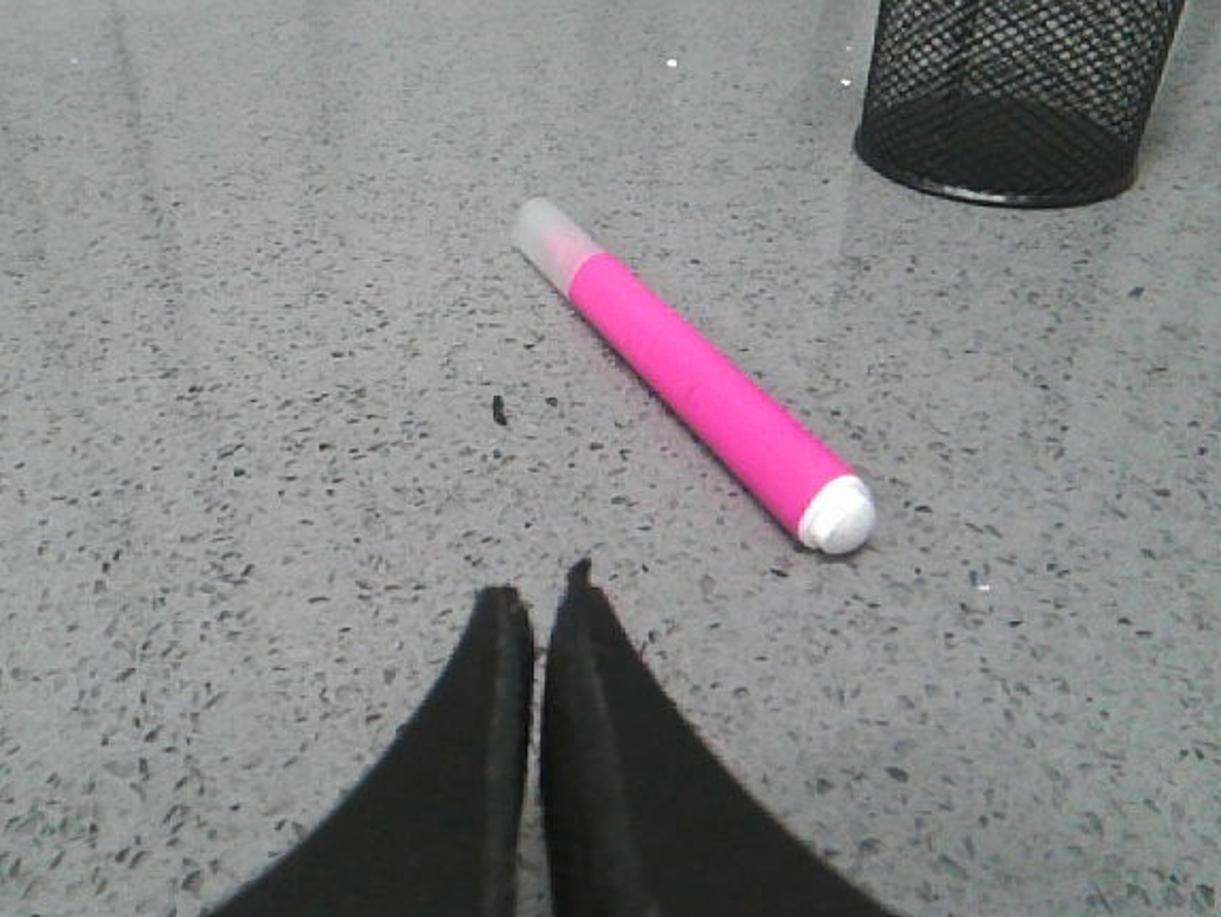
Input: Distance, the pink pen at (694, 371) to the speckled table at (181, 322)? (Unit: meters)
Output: 0.128 m
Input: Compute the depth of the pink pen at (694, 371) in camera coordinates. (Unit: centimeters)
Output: 21.5 cm
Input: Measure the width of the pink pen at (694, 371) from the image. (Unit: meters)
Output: 0.016 m
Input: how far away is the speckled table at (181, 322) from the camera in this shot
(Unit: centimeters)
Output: 25.8 cm
